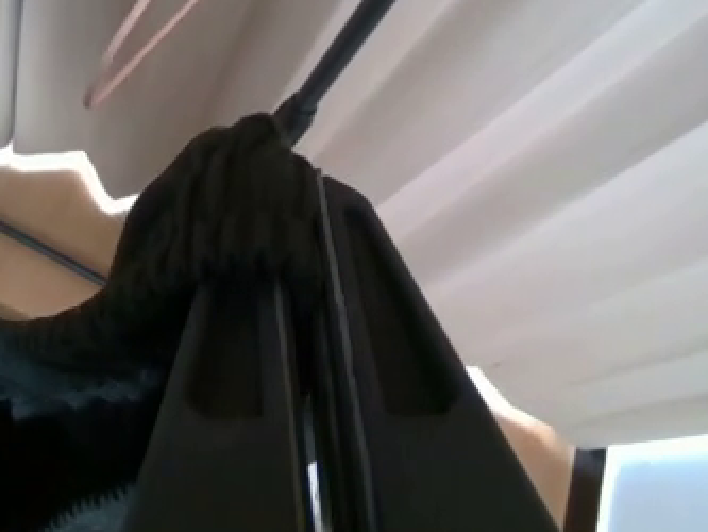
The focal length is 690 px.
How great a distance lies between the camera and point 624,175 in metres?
0.893

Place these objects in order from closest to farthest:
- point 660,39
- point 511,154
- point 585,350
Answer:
point 660,39 → point 511,154 → point 585,350

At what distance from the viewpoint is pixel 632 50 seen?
0.759 meters

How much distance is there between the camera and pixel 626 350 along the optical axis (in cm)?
124.0

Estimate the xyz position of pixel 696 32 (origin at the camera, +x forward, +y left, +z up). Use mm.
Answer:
(725, -330, 228)

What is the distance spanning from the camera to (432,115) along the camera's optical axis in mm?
916

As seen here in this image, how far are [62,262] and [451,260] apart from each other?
2.357ft

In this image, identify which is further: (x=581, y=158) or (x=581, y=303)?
(x=581, y=303)

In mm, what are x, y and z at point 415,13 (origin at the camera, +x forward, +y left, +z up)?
(814, -69, 293)

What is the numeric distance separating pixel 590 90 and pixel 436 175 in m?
0.245

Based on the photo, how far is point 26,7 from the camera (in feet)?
2.951

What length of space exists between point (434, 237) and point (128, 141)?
1.788ft

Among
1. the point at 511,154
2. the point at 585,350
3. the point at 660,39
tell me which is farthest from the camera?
the point at 585,350

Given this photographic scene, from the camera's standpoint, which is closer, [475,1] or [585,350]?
[475,1]

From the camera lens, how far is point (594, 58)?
775 mm

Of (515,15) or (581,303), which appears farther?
(581,303)

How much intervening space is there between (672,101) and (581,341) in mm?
564

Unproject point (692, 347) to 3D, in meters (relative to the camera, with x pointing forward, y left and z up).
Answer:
(1.172, -0.513, -0.124)

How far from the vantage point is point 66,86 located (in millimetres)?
1084

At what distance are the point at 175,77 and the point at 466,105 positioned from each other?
0.420 meters

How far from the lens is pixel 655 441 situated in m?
1.494

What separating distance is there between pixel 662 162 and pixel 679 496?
2.606ft

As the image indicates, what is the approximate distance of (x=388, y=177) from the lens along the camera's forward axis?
1041 mm
